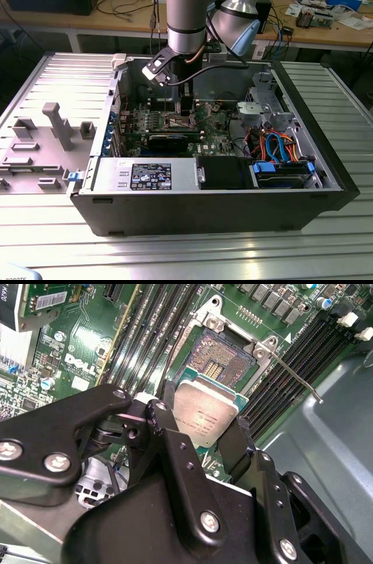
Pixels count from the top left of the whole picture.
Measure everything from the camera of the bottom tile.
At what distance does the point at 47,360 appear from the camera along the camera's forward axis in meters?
0.191

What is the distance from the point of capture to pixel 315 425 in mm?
196

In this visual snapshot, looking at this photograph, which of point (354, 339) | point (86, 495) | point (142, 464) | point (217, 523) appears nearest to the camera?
point (217, 523)

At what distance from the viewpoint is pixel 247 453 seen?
12.6 cm

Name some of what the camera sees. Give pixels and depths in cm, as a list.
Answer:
- cpu (205,415): 15.0 cm

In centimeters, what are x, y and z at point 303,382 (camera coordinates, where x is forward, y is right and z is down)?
(20.1, 10.3, -3.6)

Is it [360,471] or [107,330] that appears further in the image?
[107,330]

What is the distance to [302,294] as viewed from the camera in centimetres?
16.8

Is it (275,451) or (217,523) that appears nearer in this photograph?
(217,523)

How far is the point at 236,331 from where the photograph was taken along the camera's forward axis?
0.173 metres

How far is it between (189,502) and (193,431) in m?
0.095

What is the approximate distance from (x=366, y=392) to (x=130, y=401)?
6.82 inches

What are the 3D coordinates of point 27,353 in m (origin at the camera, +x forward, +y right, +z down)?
(0.180, -0.125, -0.055)

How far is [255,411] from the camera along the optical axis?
0.717 feet

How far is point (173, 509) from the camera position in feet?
0.223

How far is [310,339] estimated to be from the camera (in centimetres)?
18.5

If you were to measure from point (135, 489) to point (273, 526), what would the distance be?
0.149 ft

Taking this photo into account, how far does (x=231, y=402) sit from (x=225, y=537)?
0.317ft
